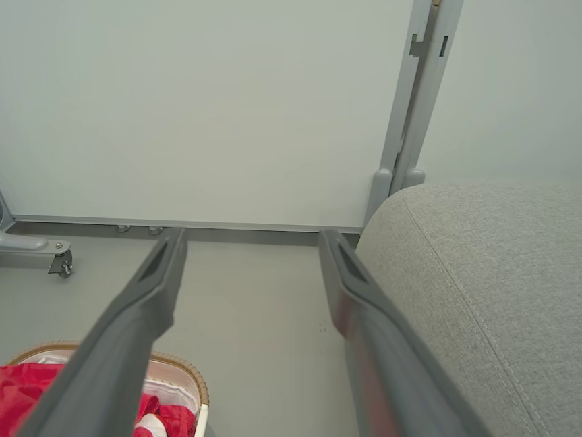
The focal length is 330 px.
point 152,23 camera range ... 0.57 m
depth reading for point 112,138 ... 0.69 m
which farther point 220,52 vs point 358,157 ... point 358,157
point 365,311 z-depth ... 0.08 m
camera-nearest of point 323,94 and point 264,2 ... point 264,2
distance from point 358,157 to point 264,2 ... 0.36 m
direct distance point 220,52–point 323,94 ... 0.22 m
